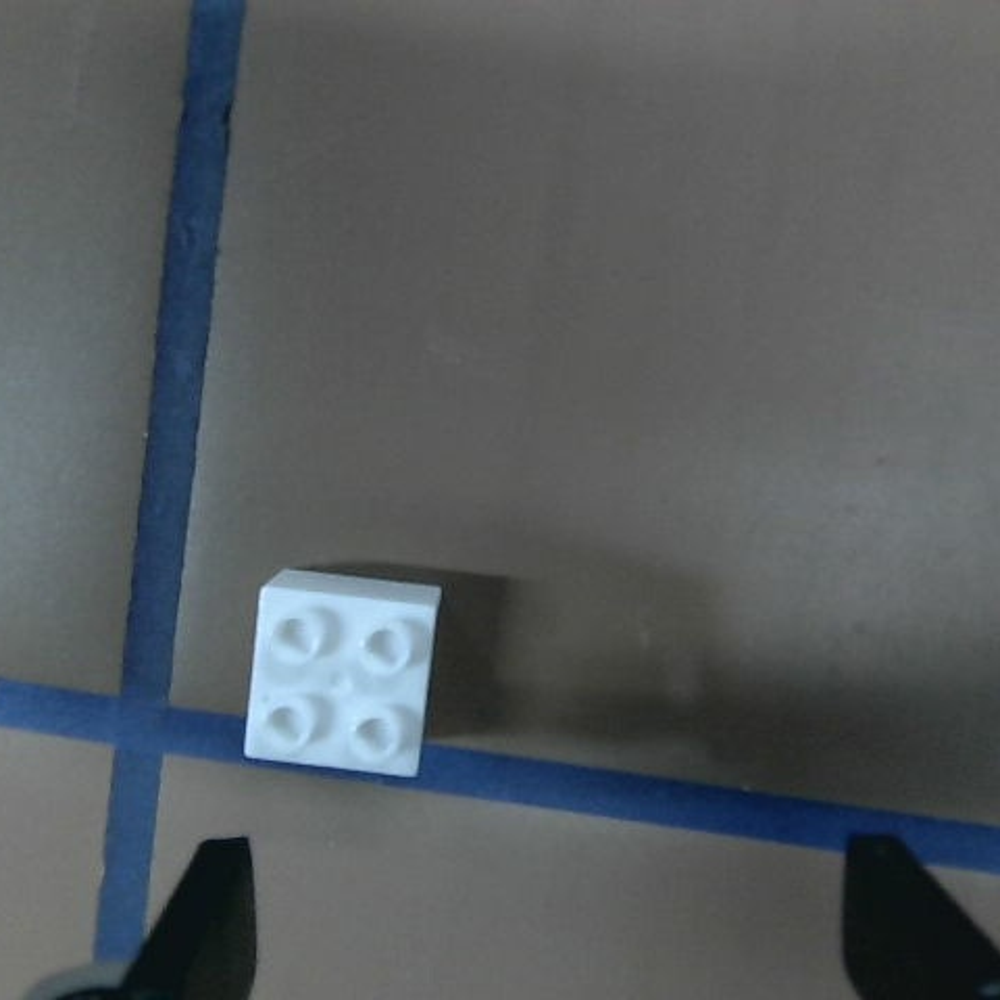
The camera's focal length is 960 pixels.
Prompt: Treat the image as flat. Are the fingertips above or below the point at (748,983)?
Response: Above.

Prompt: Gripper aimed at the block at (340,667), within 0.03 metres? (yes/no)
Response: No.

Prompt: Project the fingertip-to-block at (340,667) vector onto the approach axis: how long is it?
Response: 0.019 metres.

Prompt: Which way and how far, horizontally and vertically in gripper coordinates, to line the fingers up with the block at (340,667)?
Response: Left by 0.038 metres, then up by 0.026 metres.

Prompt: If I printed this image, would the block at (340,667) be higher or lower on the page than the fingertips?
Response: Higher.

